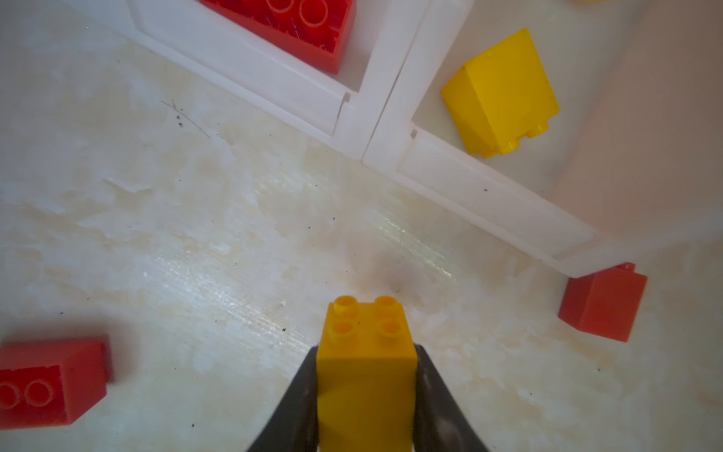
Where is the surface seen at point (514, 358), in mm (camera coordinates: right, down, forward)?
(96, 86, 162)

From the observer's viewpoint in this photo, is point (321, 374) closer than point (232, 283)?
Yes

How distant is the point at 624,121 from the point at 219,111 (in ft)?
0.701

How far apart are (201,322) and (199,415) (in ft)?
0.182

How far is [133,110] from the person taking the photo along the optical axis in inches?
5.49

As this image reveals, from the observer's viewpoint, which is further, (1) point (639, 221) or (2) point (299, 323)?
(2) point (299, 323)

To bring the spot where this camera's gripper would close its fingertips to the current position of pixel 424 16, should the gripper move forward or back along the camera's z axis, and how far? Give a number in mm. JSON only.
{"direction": "back", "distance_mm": 25}

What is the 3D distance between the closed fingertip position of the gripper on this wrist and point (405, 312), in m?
0.067

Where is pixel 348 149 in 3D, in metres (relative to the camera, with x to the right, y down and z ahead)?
(-0.007, -0.028, 0.114)

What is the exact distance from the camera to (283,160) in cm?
14.5

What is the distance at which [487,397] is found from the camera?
6.41 inches

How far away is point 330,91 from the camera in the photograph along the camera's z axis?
0.331ft

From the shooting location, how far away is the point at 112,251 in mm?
145

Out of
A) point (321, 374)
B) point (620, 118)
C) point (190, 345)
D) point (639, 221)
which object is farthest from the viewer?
point (190, 345)

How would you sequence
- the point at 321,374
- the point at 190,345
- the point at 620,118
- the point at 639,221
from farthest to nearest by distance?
the point at 190,345 > the point at 620,118 > the point at 639,221 > the point at 321,374

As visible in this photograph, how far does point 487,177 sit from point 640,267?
143 mm

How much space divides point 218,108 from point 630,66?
22.9 cm

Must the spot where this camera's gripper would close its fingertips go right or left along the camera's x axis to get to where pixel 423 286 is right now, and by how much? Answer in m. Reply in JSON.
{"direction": "right", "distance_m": 0.037}

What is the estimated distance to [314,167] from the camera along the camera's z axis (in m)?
0.146

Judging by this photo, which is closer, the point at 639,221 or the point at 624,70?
the point at 639,221

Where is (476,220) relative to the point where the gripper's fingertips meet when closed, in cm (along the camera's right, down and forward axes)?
(5.4, -4.8, 2.6)

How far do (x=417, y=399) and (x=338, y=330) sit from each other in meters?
0.031

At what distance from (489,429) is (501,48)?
0.679ft

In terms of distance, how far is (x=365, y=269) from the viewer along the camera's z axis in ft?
0.501

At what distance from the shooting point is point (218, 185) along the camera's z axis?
0.145 metres

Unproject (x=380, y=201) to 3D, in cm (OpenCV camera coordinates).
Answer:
(0.9, -0.8, 15.0)

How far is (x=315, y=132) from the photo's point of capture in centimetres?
11.4
